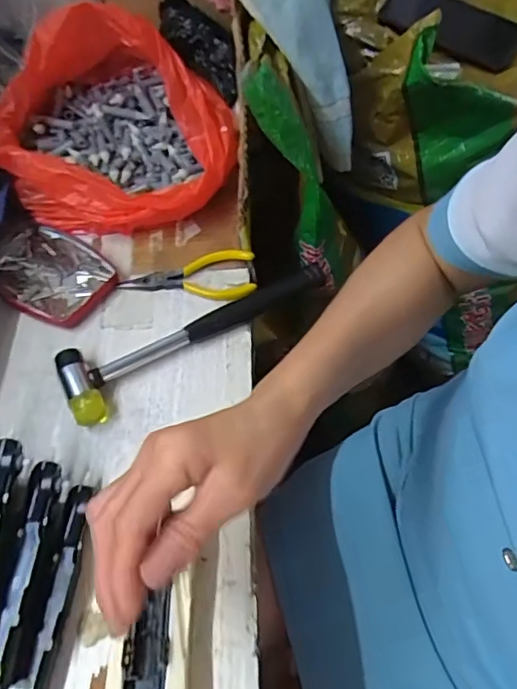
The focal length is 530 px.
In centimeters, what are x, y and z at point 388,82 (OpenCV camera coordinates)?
(13.4, -27.2, 52.1)

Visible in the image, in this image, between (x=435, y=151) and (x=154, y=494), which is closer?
(x=154, y=494)

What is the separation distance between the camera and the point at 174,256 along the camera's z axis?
0.50m

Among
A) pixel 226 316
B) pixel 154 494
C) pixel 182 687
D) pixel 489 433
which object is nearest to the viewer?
pixel 154 494

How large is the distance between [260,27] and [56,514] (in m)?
0.42

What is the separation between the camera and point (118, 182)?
0.55m

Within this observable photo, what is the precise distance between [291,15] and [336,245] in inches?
10.72

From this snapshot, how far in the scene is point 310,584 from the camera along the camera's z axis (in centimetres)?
48.7

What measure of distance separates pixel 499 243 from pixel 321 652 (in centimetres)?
37.1

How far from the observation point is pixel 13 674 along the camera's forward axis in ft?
1.03

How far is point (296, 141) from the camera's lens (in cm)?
44.4

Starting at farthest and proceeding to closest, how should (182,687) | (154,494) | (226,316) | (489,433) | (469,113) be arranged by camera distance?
(469,113)
(226,316)
(182,687)
(489,433)
(154,494)

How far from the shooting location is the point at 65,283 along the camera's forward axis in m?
0.49

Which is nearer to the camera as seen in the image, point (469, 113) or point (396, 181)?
point (469, 113)

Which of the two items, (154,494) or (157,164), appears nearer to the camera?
(154,494)

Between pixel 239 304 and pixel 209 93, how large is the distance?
24.9cm

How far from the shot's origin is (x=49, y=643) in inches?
12.98

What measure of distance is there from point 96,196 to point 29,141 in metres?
0.15

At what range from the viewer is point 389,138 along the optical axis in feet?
1.86

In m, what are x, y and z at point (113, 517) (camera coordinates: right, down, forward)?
(-0.064, 0.076, 0.250)

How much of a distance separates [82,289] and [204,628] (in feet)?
0.97

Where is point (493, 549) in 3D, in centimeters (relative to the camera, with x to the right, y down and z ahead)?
(15.1, 13.0, 35.1)

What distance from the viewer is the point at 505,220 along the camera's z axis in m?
0.28
